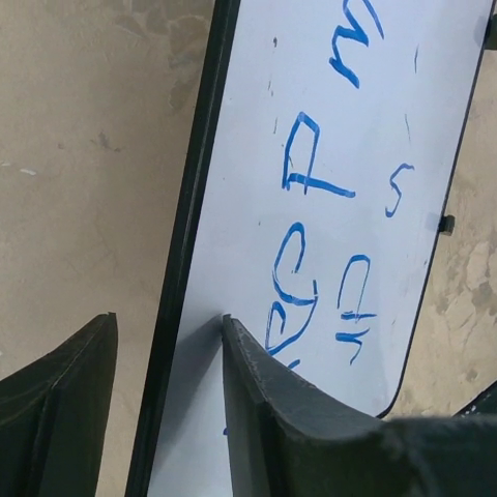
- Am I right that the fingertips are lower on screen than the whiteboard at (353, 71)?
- Yes.
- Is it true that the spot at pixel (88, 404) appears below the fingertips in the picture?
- Yes.
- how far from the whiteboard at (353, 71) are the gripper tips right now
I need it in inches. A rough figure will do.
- 5 in from the fingertips.
